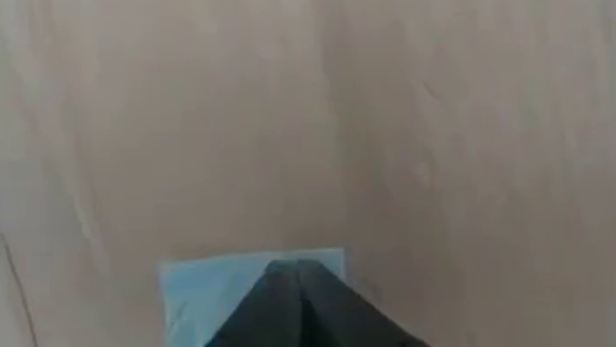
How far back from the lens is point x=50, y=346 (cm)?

Approximately 10.3 centimetres.

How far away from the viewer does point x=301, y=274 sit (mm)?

Point x=301, y=274 sits about 94 millimetres away.

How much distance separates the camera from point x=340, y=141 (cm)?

Point x=340, y=141 sits about 9.8 centimetres away.

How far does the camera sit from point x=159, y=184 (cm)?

Somewhere near 9.8 centimetres.

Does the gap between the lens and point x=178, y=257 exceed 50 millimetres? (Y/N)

Y

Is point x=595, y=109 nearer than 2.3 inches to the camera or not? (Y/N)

N

